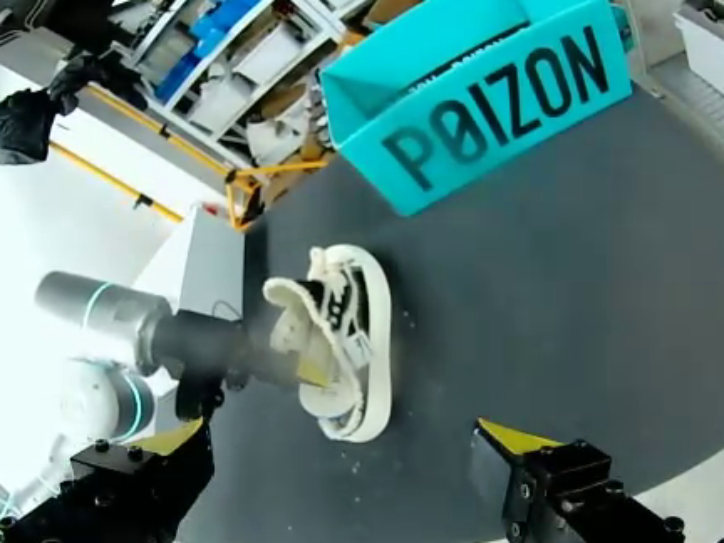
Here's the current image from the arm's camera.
Is the shoe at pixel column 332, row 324 under 220 mm wide? Yes or no?
yes
In the picture, is the shoe further left or further right than the teal shoebox?
left
Up or down in the image: which way must the shoe move to reach the teal shoebox?
up
